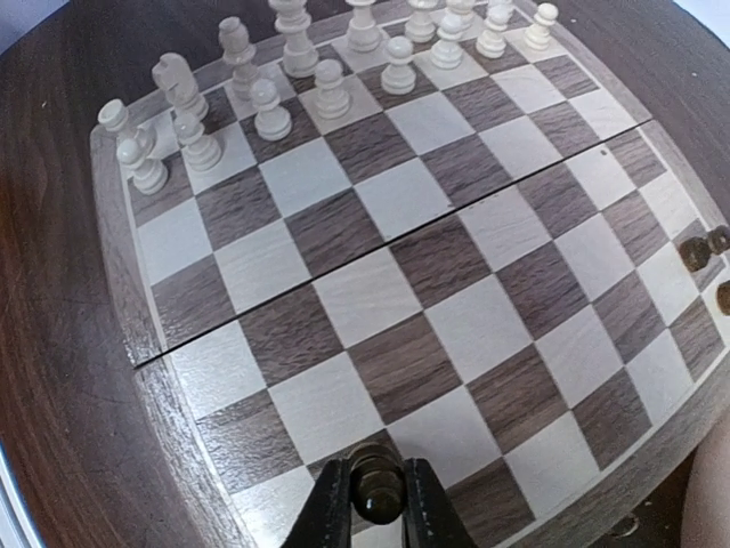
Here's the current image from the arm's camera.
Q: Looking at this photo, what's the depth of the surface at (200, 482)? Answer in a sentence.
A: The camera is separated from the surface at (200, 482) by 116 mm.
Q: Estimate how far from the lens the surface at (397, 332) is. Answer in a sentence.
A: The estimated depth of the surface at (397, 332) from the camera is 133 mm.
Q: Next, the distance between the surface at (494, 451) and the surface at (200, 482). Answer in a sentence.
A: The distance of the surface at (494, 451) from the surface at (200, 482) is about 105 mm.
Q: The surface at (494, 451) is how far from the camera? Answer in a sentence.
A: Looking through the camera, the surface at (494, 451) is about 120 mm away.
